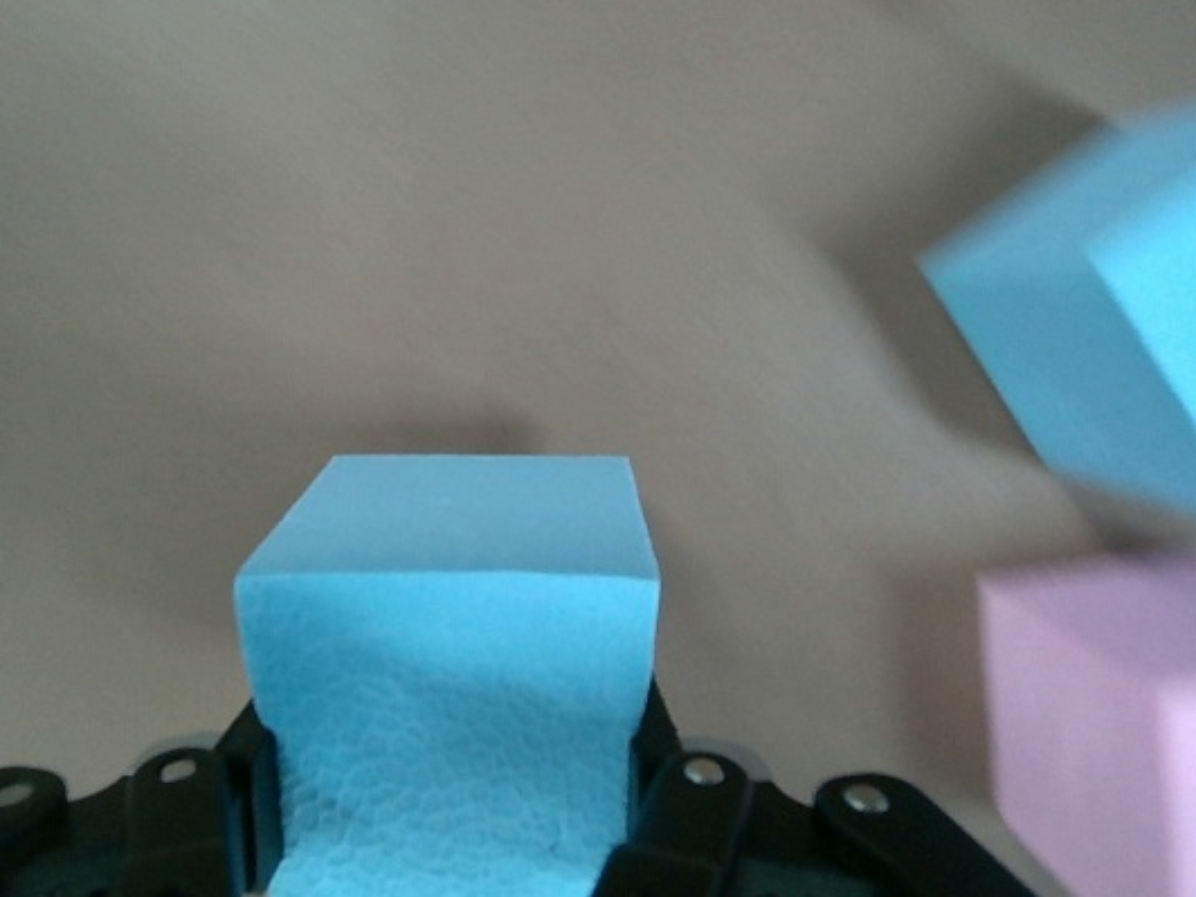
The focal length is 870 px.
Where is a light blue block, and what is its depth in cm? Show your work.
Position in the image: (450, 610)
Endpoints: (252, 690), (646, 690)
Span in pixels = 646 − 252 = 394 px
True span ≈ 5.4 cm
Depth = focal length × true span ÷ span in pixels = 870 × 5.4 ÷ 394 = 11.9 cm
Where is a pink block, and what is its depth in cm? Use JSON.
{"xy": [1104, 653], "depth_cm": 17.7}
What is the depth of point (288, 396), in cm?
20.4
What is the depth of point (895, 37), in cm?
19.9
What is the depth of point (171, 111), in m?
0.196
